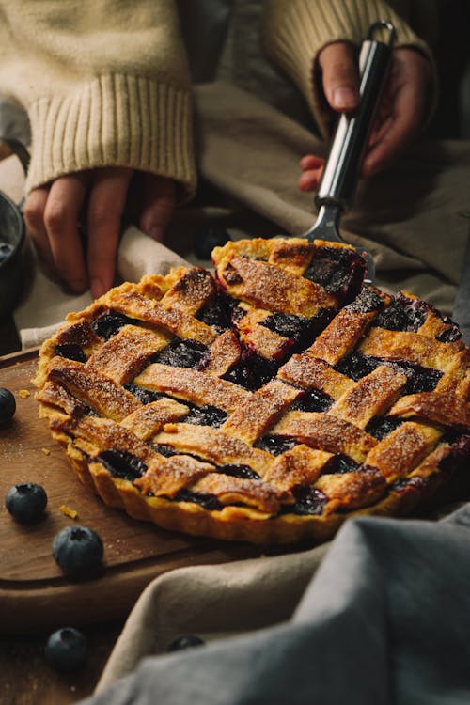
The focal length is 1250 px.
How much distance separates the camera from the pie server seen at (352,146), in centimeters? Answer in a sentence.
The distance from the camera to the pie server seen at (352,146) is 86.1cm.
